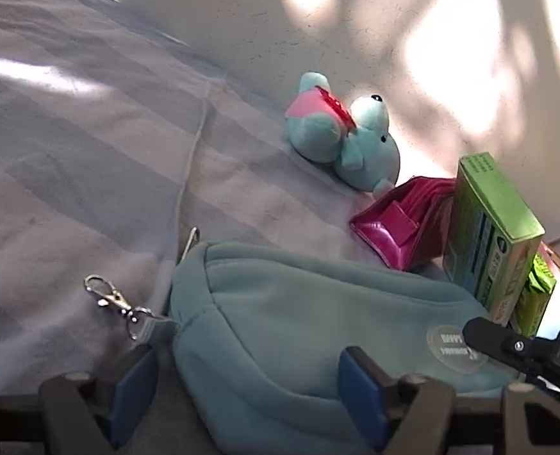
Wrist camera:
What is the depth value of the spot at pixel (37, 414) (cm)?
Its depth is about 8.2 centimetres.
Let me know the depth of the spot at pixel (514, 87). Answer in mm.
Depth: 442 millimetres.
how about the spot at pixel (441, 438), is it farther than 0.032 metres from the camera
yes
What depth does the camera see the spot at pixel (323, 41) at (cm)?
The camera is 43.4 centimetres from the spot at pixel (323, 41).
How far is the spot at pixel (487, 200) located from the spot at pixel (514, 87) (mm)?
They're about 229 millimetres apart.
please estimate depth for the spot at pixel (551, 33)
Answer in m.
Its depth is about 0.403 metres.
